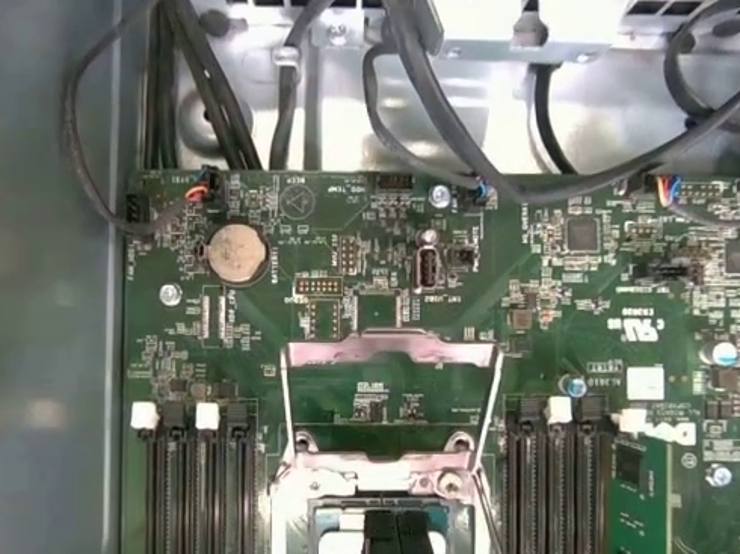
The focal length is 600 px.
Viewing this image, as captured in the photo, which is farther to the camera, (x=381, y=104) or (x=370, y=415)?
(x=381, y=104)

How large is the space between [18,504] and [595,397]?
0.170 m

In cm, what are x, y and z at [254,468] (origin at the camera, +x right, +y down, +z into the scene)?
(-4.0, 6.6, 20.4)

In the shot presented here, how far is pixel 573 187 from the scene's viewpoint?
0.684 ft

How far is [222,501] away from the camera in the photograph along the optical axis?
0.201m

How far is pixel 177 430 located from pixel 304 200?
8.9 centimetres

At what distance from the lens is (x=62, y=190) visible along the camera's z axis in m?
0.170

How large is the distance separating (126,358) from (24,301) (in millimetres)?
62

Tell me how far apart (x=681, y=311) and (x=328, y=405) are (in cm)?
13.1

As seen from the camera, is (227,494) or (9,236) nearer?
(9,236)

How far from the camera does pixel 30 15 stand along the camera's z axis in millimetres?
153

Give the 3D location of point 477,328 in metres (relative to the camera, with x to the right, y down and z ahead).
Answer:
(0.038, 0.018, 0.212)

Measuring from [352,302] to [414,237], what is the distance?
32 mm

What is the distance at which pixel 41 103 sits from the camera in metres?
0.159

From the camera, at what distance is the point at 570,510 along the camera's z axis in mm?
205

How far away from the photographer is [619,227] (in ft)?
0.713

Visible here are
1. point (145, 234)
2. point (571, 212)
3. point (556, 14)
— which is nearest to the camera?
point (556, 14)

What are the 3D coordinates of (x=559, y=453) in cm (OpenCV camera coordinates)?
(6.6, 6.2, 20.6)

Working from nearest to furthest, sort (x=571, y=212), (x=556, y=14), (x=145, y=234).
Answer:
(x=556, y=14)
(x=145, y=234)
(x=571, y=212)

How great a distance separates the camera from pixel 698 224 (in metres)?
0.218

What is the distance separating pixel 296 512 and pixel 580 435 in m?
0.101

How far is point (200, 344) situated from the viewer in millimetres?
208

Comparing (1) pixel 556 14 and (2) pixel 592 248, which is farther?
(2) pixel 592 248
